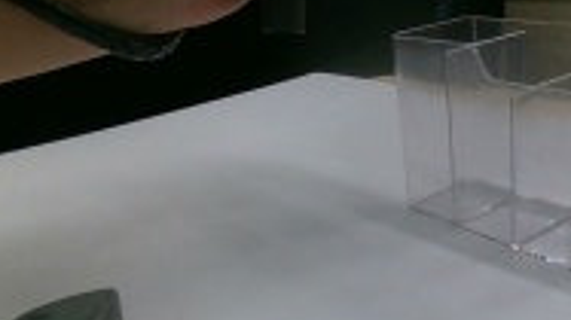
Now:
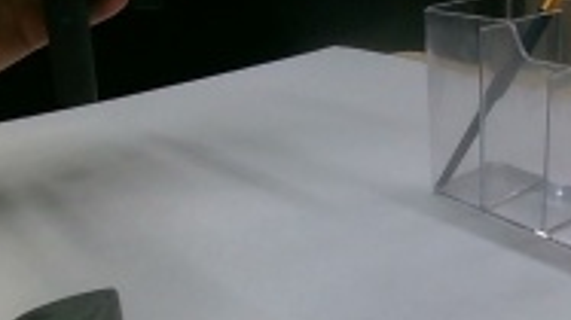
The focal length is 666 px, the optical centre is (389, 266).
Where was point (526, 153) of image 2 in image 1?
[494, 169]
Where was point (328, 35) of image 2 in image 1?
[310, 62]
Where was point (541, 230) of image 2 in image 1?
[513, 242]
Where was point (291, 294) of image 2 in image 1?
[274, 311]
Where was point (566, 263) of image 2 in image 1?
[537, 272]
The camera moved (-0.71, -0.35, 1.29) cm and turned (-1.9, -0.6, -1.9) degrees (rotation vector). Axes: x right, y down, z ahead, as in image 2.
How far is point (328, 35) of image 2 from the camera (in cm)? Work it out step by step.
Same point in image 1: (310, 62)
Lens distortion: small
With the camera's turn undone = (310, 62) rotated by (1.9, 0.6, 1.9) degrees = (323, 35)
Parallax in x = 323 - 328 = -5 px, too small to triangulate
Depth: about 113.4 cm
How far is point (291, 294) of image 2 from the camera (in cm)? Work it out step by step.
Same point in image 1: (274, 311)
Lens distortion: small
With the camera's turn undone = (274, 311) rotated by (1.9, 0.6, 1.9) degrees = (280, 285)
Parallax in x = 280 - 291 = -11 px
Pixels from centre = 280 - 389 = -109 px
Depth = (focal length * move right - pixels from centre * move ahead) / parallax = (666 * (-0.71) - (-109) * 1.29) / (-11) = (-472.86 - (-140.61)) / (-11) = -332.25 / (-11) = 30.2 cm
